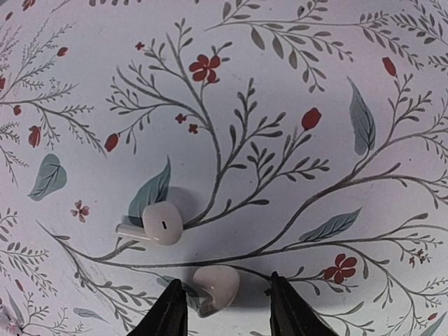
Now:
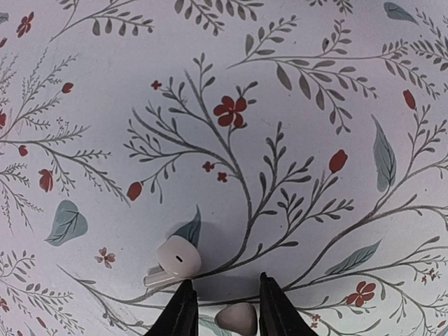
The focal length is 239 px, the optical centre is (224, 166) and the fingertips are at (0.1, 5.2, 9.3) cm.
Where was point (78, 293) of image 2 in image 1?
[53, 251]
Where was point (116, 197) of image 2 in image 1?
[94, 149]
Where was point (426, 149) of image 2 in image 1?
[409, 117]
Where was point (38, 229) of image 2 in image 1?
[23, 184]
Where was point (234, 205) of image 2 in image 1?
[203, 157]
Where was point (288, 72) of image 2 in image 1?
[262, 34]
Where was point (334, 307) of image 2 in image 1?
[310, 281]
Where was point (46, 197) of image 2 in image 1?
[33, 152]
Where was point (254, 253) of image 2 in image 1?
[222, 210]
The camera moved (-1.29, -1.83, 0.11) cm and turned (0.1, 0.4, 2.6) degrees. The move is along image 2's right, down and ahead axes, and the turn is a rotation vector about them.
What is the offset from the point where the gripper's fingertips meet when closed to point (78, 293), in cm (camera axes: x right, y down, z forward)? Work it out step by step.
Same point in image 1: (53, 251)
Lens distortion: too large to triangulate
Depth ≈ 10.0 cm
Right of the camera ≈ -7.9 cm
Down from the camera ≈ 6.9 cm
Offset = (right, down, depth) − fingertips = (-7.9, 6.9, 10.0) − (0.1, 5.2, 9.3) = (-8.0, 1.7, 0.7) cm
If I closed now, would that point be between the fingertips? no
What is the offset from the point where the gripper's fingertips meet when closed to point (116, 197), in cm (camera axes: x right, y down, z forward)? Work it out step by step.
Same point in image 1: (94, 149)
Lens distortion: too large to triangulate
Depth ≈ 9.5 cm
Right of the camera ≈ -4.6 cm
Down from the camera ≈ 1.3 cm
Offset = (right, down, depth) − fingertips = (-4.6, 1.3, 9.5) − (0.1, 5.2, 9.3) = (-4.7, -3.9, 0.2) cm
If I closed now, would that point be between the fingertips? no
